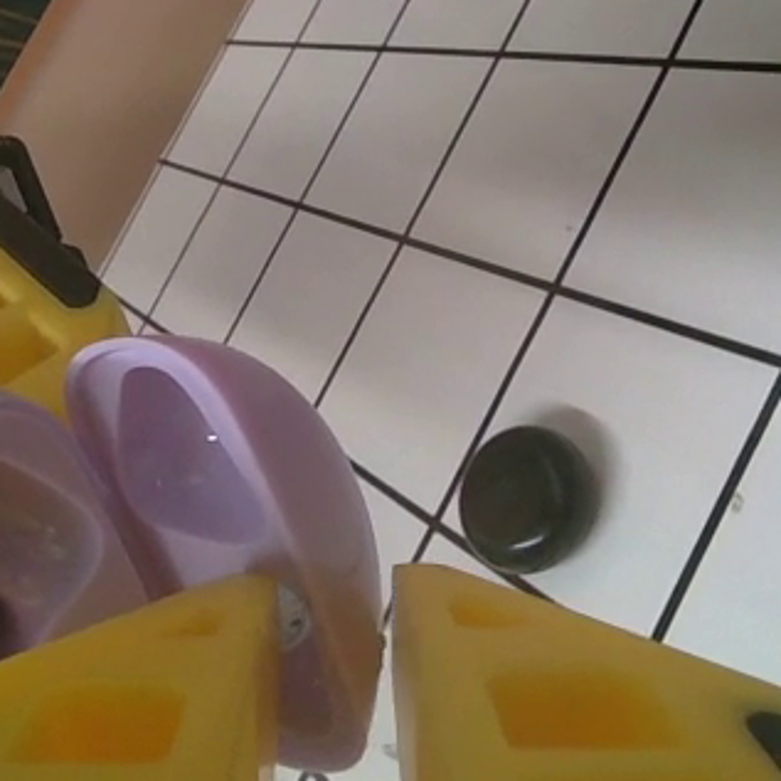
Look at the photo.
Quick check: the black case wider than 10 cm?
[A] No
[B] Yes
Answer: [A] No
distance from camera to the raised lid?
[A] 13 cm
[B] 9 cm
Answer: [B] 9 cm
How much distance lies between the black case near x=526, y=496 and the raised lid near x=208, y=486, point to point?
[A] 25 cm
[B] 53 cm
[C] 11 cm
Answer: [A] 25 cm
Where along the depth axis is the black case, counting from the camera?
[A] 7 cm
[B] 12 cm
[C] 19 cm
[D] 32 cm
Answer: [D] 32 cm
